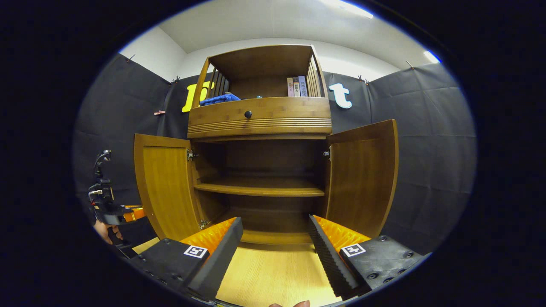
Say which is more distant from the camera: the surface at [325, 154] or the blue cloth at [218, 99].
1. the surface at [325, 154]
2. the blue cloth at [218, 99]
2
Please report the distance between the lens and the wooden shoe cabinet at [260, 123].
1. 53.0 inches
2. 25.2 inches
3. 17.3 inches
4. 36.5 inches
3
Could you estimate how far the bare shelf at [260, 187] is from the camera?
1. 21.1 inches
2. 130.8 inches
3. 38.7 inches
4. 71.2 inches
1
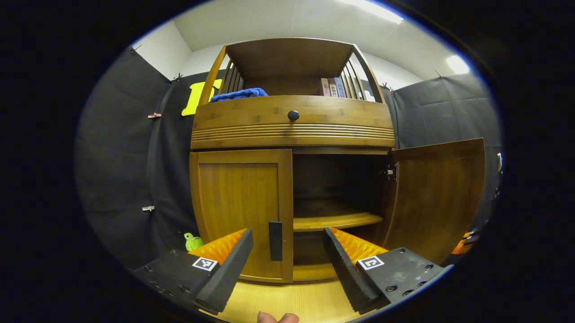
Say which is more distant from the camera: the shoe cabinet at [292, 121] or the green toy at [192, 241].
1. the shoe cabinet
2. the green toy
2
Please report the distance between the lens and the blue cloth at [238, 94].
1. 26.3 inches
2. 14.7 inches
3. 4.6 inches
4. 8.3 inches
2
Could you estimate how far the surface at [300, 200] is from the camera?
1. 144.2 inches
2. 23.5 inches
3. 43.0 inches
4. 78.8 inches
2
